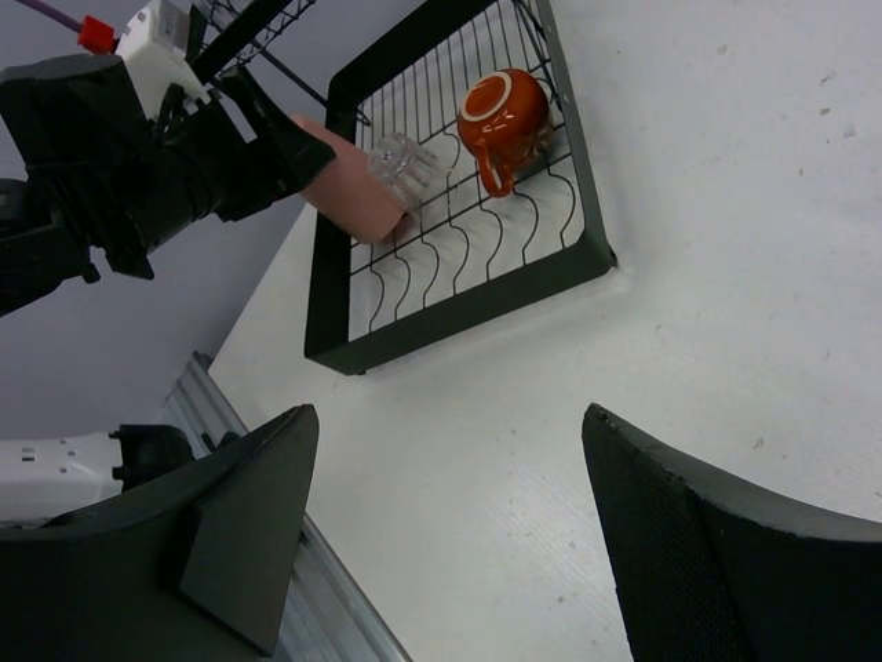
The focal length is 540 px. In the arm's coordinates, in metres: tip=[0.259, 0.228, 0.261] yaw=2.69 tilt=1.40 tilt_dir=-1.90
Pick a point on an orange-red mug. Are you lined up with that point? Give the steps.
Orange-red mug: at (503, 127)
Where the gripper would land if it went straight down: (698, 520)
Error right in the picture ≈ -0.069 m
Error up in the picture ≈ 0.308 m
Picture right, in the arm's axes = (cos(yaw), sin(yaw)) = (cos(2.69), sin(2.69)) = (-0.900, 0.436)
Picture up, in the arm's axes = (-sin(yaw), cos(yaw)) = (-0.436, -0.900)
Move = error right × picture right + error up × picture up = -0.069 × (-0.900, 0.436) + 0.308 × (-0.436, -0.900) = (-0.072, -0.307) m
Goal = tip + move = (0.259, 0.228) + (-0.072, -0.307) = (0.187, -0.079) m
Length of the move = √((-0.072)² + (-0.307)²) = 0.315 m
Lined up (within 0.02 m)? 0.315 ≥ 0.02, so no
